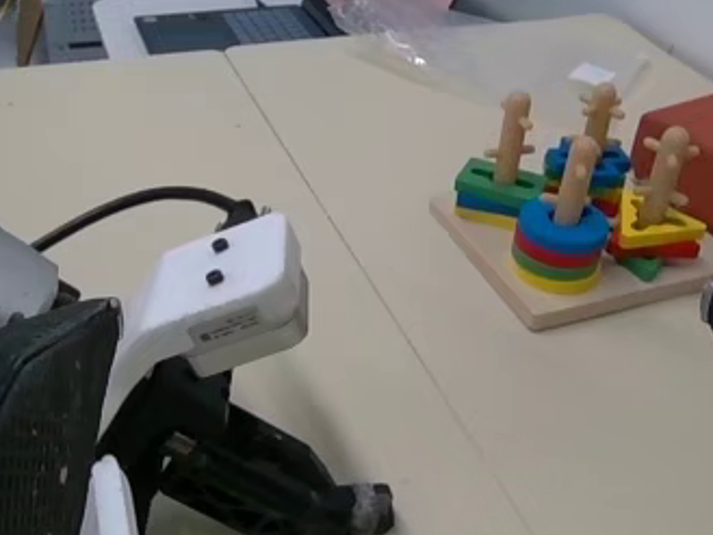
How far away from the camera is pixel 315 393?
40.5cm

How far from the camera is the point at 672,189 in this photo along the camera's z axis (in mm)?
472

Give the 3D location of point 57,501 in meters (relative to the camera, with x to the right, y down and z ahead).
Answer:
(-0.028, 0.022, 0.081)

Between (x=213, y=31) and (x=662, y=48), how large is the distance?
591 millimetres

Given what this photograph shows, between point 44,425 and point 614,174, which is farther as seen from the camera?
point 614,174

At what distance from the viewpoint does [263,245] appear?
0.923ft

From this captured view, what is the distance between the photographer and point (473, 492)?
0.366 metres

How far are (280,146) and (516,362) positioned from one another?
0.824ft

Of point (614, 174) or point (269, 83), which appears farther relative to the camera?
point (269, 83)

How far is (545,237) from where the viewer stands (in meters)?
0.454

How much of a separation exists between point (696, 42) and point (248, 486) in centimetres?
64.6

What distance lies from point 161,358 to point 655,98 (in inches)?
21.74

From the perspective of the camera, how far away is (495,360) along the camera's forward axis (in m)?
0.435

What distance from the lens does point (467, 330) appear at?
1.484ft

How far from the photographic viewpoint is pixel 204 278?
0.278m

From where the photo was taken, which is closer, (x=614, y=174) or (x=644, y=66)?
(x=614, y=174)

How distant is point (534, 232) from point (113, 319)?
0.379 m

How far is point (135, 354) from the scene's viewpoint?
273 mm

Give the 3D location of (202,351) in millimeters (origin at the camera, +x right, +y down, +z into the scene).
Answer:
(-49, 27, 276)

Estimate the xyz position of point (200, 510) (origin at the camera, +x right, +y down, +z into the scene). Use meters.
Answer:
(-0.056, 0.088, 0.311)

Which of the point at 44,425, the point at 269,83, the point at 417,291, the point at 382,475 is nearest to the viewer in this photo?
the point at 44,425

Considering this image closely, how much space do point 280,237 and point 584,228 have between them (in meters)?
0.229

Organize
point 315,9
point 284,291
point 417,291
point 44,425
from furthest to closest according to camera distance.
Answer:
point 315,9 > point 417,291 > point 284,291 > point 44,425
